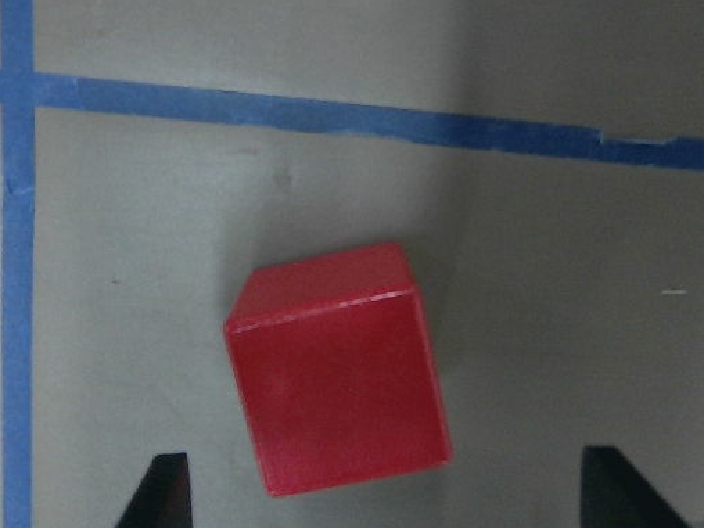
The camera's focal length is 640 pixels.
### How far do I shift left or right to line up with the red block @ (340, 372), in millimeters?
left: 10

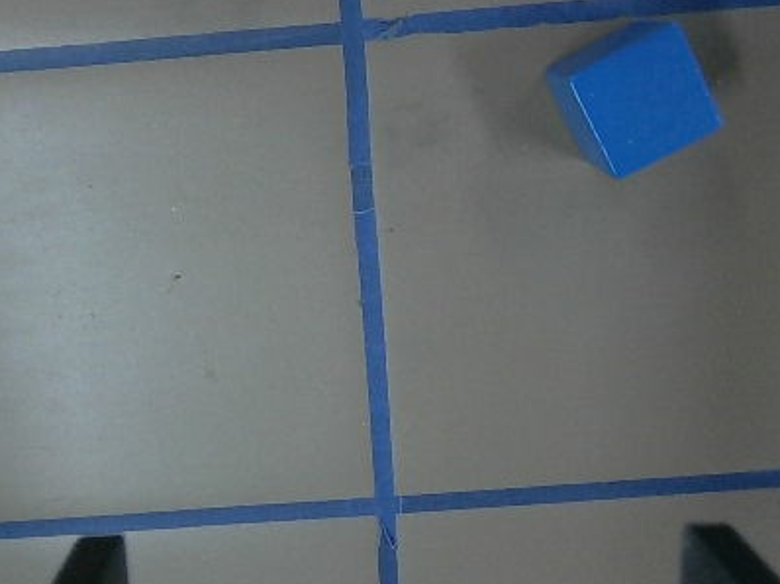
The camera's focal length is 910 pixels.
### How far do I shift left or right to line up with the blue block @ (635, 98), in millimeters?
right: 111

